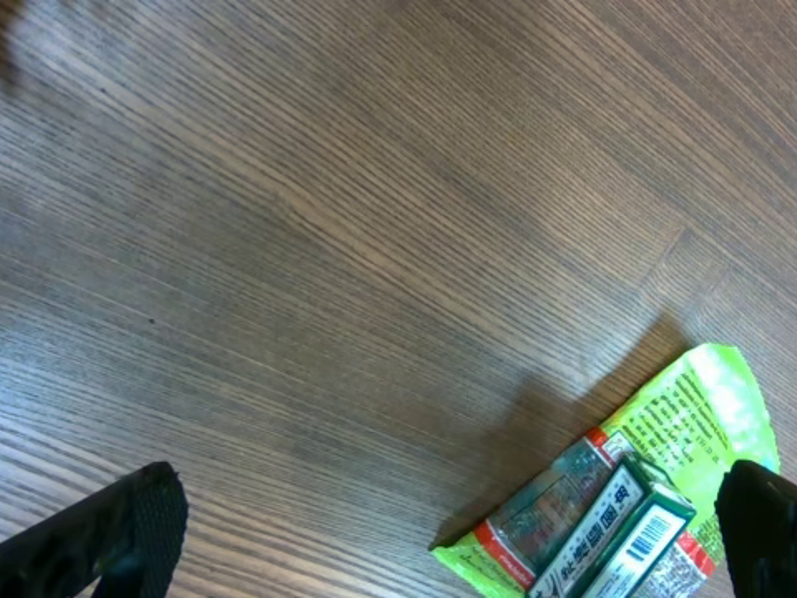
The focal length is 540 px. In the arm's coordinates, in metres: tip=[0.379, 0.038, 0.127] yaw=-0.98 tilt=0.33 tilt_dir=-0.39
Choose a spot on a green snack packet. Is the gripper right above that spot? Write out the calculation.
Green snack packet: pixel (691, 421)
Going straight down, the gripper lands at: (362, 291)
Gap right in the picture ≈ 0.165 m
Gap up in the picture ≈ -0.076 m
Picture right, in the arm's axes = (cos(yaw), sin(yaw)) = (cos(-0.98), sin(-0.98)) = (0.557, -0.830)
Picture up, in the arm's axes = (-sin(yaw), cos(yaw)) = (0.830, 0.557)
Move = gap right × picture right + gap up × picture up = 0.165 × (0.557, -0.830) + (-0.076) × (0.830, 0.557) = (0.029, -0.179) m
New position = tip + move = (0.379, 0.038) + (0.029, -0.179) = (0.408, -0.141) m
Distance to move = √(0.029² + (-0.179)²) = 0.181 m
Lined up (within 0.02 m)? 0.181 ≥ 0.02, so no
